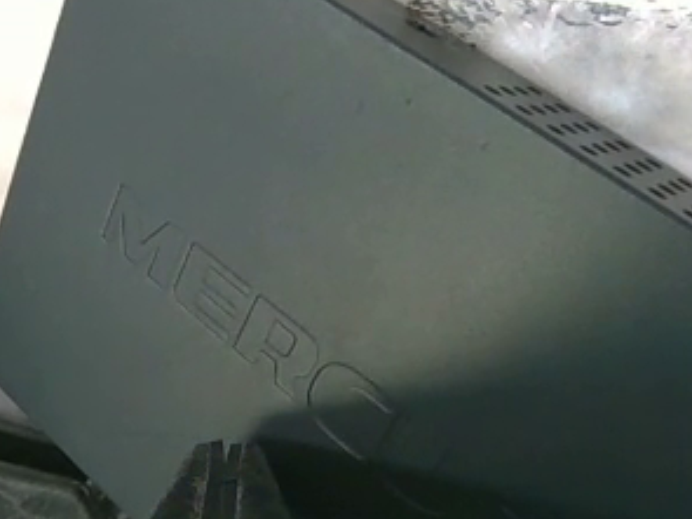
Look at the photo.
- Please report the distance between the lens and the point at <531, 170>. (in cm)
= 11.8
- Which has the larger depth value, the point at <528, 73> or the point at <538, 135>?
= point at <528, 73>
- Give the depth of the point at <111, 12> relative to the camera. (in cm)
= 15.0
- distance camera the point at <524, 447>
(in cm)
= 12.2
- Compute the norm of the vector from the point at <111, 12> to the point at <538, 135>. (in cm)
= 7.4
